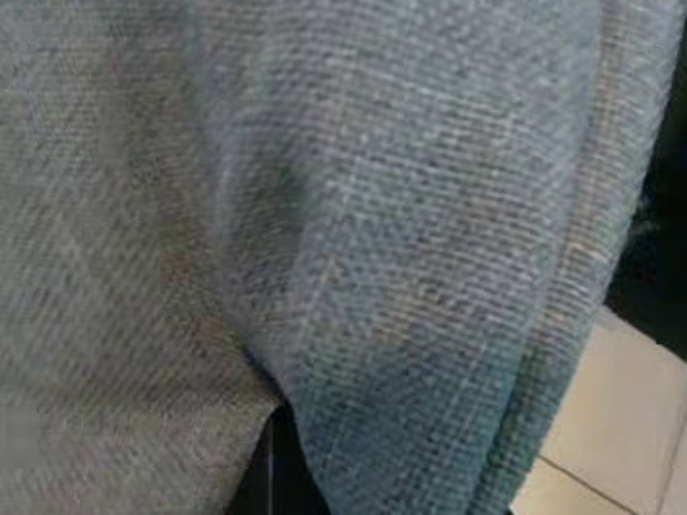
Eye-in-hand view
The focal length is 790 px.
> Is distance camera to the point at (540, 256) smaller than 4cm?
no
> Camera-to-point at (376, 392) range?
around 6.6cm
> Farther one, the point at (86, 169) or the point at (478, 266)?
the point at (86, 169)
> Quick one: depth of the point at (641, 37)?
around 7.8cm
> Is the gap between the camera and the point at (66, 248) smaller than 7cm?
no
